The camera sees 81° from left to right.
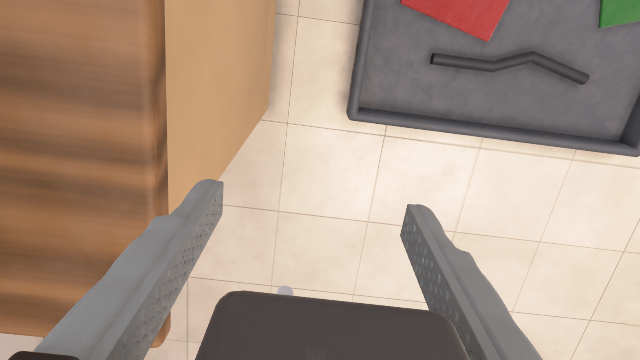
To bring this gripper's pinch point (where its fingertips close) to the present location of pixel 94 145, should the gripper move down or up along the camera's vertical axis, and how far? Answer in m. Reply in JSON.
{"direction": "up", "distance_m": 0.035}

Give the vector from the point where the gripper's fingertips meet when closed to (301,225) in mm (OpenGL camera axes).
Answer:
(-60, -140, -1096)

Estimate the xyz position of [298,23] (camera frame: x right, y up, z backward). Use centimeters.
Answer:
(-5.9, 43.3, -103.5)

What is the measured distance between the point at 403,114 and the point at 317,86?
0.266 m

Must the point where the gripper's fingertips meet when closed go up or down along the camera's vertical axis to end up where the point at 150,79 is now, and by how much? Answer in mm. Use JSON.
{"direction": "up", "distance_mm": 75}

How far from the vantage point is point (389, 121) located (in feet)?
3.423

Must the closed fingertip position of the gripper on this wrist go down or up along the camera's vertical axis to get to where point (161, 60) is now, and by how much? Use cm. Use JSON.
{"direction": "up", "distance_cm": 8.9}

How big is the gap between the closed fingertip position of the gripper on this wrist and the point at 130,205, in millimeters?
156

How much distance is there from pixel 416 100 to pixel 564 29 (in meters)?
0.432

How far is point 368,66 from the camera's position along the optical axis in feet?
3.482

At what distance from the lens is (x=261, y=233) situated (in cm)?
127.5

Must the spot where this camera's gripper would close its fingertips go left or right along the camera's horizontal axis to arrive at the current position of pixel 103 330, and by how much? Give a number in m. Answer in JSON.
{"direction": "left", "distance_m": 0.043}

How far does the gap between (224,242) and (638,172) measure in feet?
4.483

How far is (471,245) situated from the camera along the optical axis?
129.1 centimetres

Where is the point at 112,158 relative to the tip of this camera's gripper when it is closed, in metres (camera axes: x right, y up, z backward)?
(-0.133, 0.027, -0.077)

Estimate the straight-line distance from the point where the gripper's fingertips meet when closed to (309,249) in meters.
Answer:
1.153

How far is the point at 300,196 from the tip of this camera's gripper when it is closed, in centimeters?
105.9

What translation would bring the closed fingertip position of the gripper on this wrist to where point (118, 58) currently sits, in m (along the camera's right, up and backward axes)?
(-0.117, 0.085, -0.055)

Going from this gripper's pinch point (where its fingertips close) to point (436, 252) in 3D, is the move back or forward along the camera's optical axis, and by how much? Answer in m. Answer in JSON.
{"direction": "back", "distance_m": 0.039}

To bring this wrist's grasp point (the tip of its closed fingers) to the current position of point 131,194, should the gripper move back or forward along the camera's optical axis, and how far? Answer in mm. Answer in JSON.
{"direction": "forward", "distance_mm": 87}
